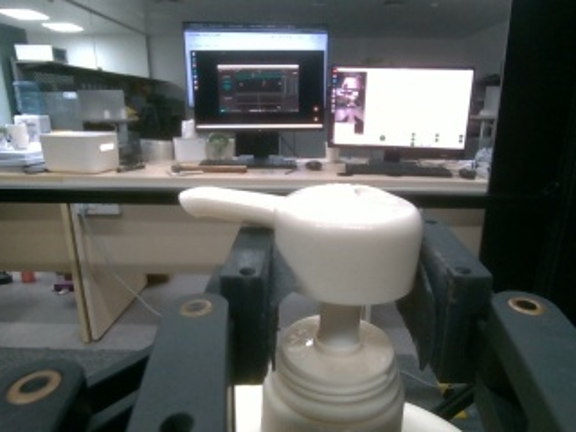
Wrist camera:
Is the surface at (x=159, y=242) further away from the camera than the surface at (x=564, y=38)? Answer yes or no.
yes
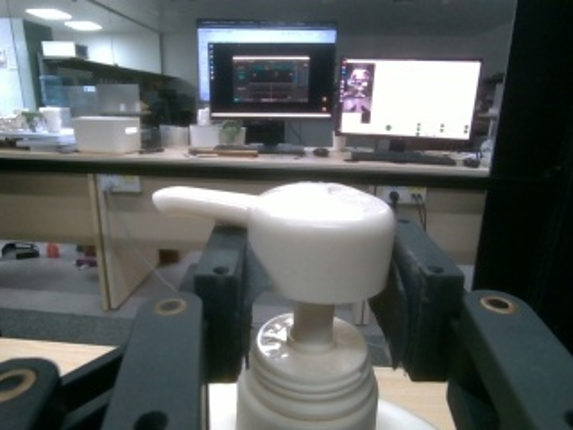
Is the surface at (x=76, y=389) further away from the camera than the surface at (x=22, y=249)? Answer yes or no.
no
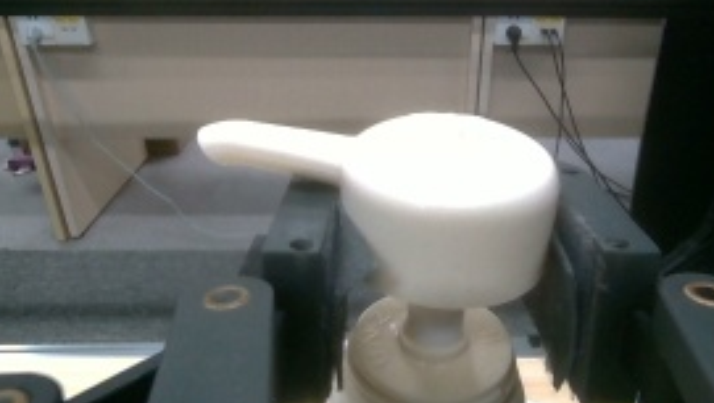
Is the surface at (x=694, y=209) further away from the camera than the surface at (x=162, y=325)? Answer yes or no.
no
